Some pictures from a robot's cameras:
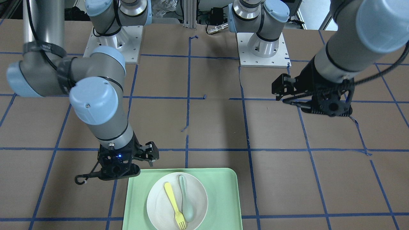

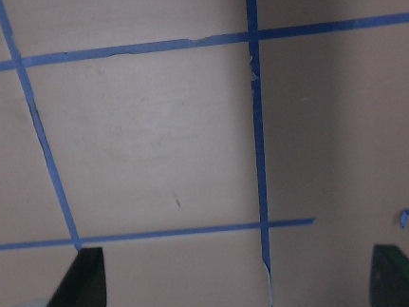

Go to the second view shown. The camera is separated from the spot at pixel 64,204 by 531mm.
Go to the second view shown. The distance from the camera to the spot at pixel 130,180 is 513mm.
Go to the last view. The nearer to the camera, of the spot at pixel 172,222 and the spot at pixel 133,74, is the spot at pixel 133,74.
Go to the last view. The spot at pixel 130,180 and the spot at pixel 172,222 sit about 77mm from each other.
